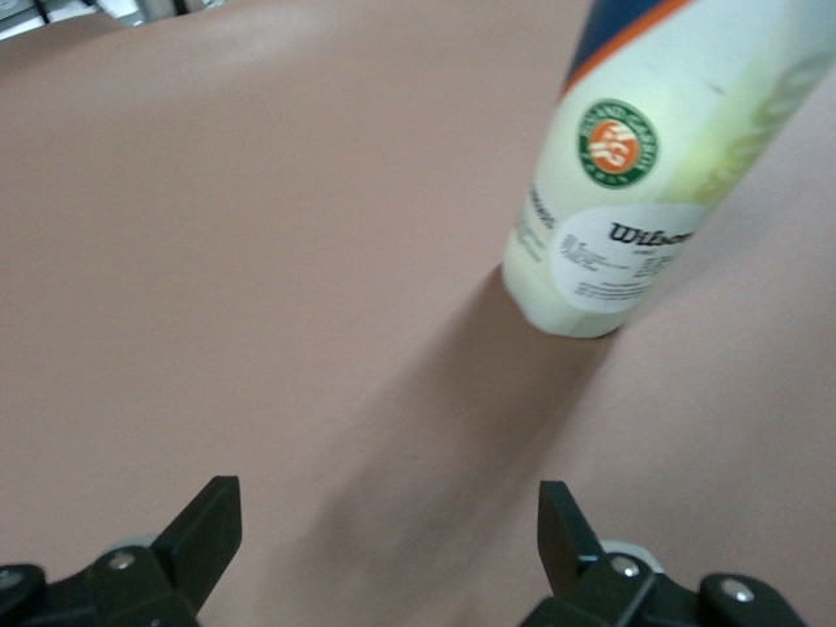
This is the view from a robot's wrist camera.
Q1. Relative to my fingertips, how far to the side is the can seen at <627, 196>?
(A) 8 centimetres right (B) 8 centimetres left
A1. (A)

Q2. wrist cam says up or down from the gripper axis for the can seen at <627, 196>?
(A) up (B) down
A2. (A)

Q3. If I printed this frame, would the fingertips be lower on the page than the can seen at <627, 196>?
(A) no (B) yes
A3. (B)

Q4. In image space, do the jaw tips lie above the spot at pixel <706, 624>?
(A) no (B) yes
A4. (B)

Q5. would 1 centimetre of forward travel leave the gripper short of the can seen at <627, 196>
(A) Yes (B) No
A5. (A)

